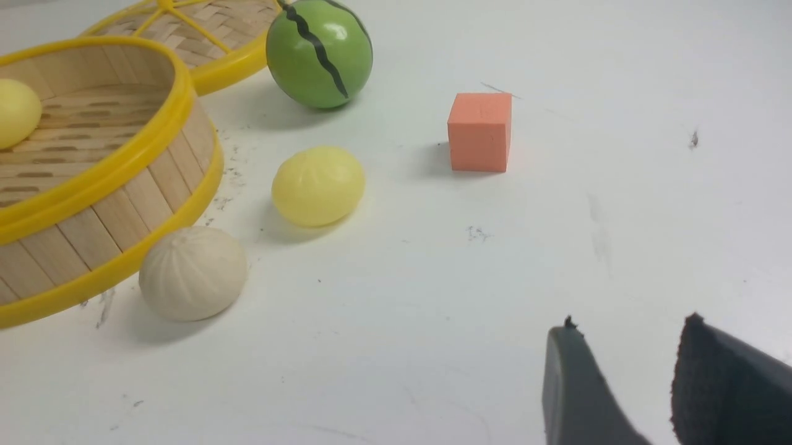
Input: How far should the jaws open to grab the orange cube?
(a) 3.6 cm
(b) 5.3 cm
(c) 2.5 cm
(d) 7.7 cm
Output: (a) 3.6 cm
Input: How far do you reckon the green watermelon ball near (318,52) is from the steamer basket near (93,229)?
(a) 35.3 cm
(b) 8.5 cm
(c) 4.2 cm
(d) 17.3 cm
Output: (d) 17.3 cm
